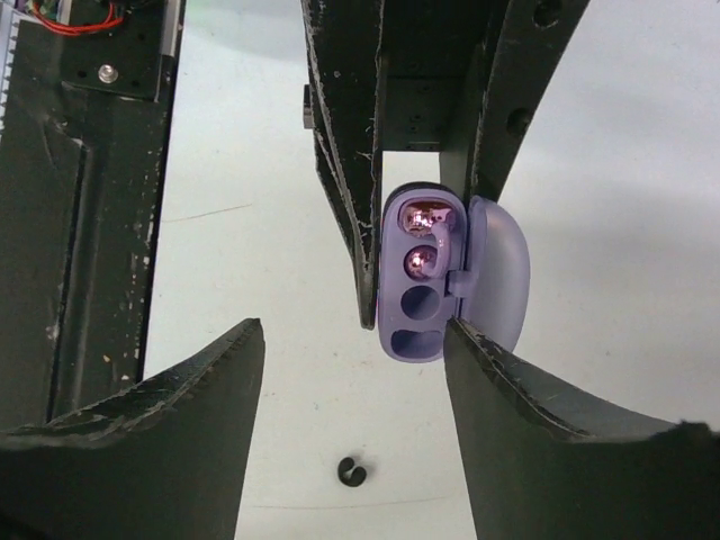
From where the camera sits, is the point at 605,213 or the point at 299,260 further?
the point at 605,213

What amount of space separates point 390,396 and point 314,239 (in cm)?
16.0

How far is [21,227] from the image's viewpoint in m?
0.368

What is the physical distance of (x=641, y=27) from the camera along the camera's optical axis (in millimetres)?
547

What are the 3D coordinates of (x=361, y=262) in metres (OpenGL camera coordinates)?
(0.001, 0.003, -0.173)

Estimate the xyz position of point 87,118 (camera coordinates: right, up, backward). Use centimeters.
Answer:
(-22.0, 12.2, -38.6)

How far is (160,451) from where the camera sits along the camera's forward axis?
0.223 feet

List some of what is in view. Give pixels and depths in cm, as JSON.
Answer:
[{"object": "small black bud", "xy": [353, 474], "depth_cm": 42.6}, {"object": "case", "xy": [420, 282], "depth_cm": 16.2}]

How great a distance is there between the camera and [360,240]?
0.167 m

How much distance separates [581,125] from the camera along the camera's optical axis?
51.7 centimetres

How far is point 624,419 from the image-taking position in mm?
74

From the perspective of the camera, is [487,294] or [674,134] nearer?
[487,294]

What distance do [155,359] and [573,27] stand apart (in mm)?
373

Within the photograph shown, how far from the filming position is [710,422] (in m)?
0.545

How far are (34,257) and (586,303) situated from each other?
51.1cm

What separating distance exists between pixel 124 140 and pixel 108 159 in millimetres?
20

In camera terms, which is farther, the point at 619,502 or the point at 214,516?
the point at 214,516

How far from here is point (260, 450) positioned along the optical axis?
412 mm
